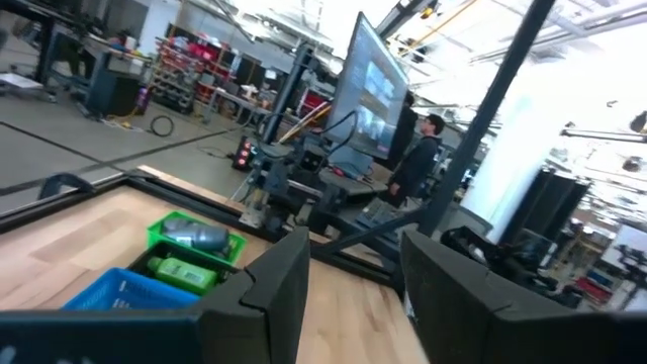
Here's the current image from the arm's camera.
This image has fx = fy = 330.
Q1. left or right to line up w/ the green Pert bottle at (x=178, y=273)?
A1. Looks like left.

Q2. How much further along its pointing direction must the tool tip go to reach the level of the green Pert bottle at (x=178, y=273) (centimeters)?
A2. It's 30.7 centimeters.

